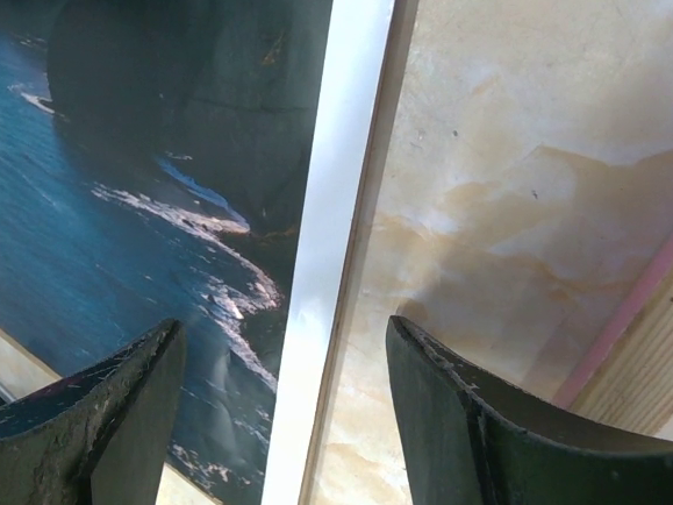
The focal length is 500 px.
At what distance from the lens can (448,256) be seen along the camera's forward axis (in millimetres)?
132

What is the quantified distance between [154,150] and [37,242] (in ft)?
0.38

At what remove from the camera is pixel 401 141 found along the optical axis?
127 millimetres

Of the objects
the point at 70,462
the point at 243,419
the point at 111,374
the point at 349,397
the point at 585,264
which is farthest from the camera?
the point at 243,419

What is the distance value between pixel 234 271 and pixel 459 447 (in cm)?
10.6

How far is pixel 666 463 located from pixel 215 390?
0.599ft

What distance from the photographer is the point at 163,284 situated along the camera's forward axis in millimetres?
198

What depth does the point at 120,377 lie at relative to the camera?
0.305ft

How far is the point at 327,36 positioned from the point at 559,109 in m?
0.06

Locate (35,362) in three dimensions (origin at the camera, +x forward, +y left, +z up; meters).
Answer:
(0.303, 0.191, -0.070)

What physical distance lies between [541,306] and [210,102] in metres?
0.11

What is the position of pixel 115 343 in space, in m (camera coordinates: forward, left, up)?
(0.236, 0.107, -0.044)

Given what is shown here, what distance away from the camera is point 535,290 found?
0.12 m

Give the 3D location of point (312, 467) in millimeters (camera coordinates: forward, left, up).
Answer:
(194, 10, -83)

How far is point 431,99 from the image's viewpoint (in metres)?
0.12

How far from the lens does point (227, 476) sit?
22.5cm

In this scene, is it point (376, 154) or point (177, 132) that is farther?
point (177, 132)

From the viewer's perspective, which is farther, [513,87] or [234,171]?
[234,171]

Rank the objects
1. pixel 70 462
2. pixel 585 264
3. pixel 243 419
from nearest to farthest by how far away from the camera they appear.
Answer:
1. pixel 70 462
2. pixel 585 264
3. pixel 243 419

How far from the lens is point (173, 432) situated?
23.6 cm

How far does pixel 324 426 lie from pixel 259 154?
9.9cm

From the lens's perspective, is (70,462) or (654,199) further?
(654,199)

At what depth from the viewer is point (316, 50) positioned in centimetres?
12.8
